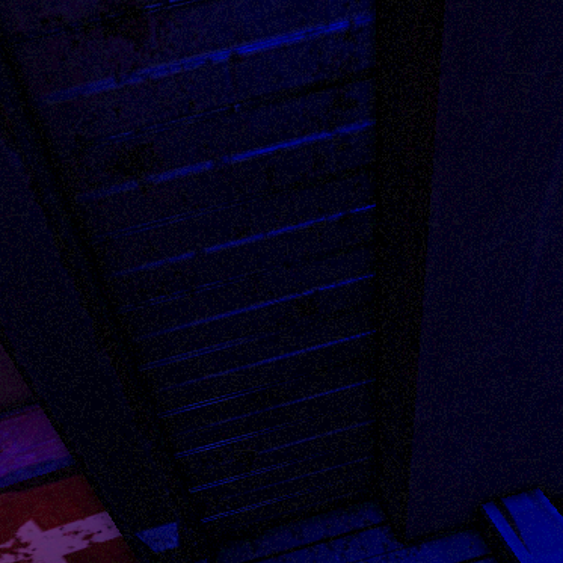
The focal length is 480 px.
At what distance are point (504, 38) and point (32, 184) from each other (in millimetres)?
1478

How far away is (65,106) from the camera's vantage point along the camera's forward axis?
1556 mm

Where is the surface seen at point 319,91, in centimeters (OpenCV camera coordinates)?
(12, -68, 180)

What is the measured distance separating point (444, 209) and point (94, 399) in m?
1.59

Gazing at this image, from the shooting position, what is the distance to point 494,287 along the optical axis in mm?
2088

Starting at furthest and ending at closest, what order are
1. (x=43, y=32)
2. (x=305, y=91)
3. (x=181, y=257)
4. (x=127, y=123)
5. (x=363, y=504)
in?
(x=363, y=504) > (x=181, y=257) > (x=305, y=91) > (x=127, y=123) > (x=43, y=32)

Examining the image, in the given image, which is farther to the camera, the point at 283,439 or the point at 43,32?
the point at 283,439

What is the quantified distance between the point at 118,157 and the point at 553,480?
318 centimetres

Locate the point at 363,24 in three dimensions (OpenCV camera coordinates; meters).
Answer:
(0.26, -0.87, 1.72)

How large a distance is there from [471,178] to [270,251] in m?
0.80

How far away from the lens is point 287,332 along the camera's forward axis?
2388 mm

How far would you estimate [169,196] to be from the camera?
6.02ft

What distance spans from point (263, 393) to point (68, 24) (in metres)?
1.87

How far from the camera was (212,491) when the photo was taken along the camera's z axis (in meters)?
2.92

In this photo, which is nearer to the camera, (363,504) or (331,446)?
(331,446)

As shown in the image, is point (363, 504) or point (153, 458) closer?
point (153, 458)

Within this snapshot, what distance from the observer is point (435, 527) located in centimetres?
317

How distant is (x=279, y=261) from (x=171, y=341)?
24.8 inches

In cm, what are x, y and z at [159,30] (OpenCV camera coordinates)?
(-40, -80, 153)

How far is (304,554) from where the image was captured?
10.4ft

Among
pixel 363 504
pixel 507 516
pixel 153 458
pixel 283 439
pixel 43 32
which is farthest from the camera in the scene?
pixel 363 504

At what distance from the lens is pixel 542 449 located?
9.65ft

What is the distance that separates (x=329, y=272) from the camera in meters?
2.26
